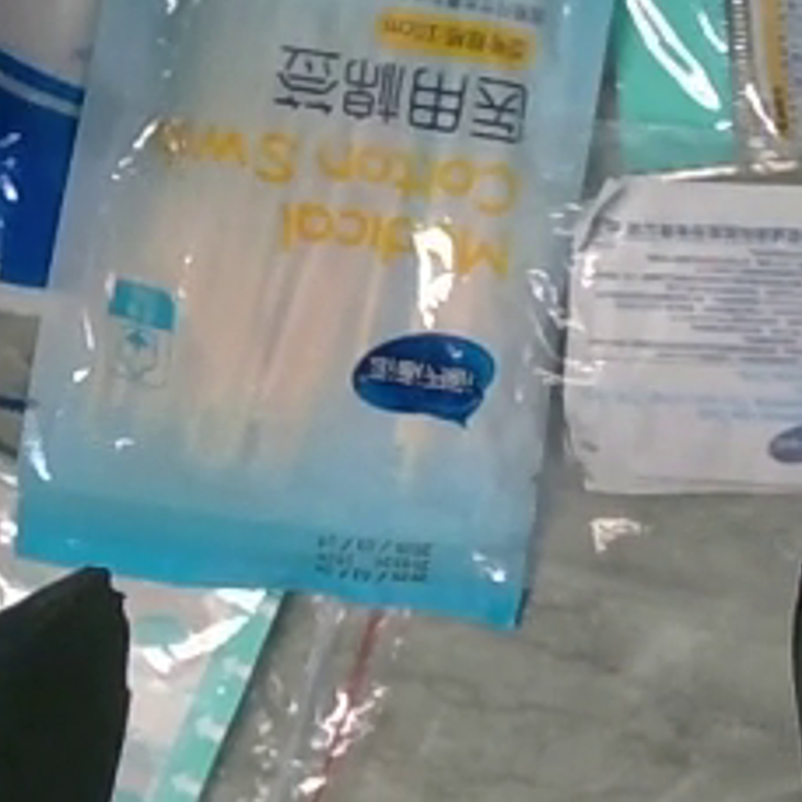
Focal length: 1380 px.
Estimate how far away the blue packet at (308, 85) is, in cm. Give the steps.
True span ≈ 8.5 cm
Edges: (93, 58), (593, 121)
Span in pixels = sqrt((593 - 93)^2 + (121 - 58)^2) = 504 px
Distance = focal length * true span / span in pixels = 1380 * 8.5 / 504 = 23.3 cm
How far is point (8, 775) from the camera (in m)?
0.114
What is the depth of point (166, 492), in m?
0.248
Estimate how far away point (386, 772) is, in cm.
27.0
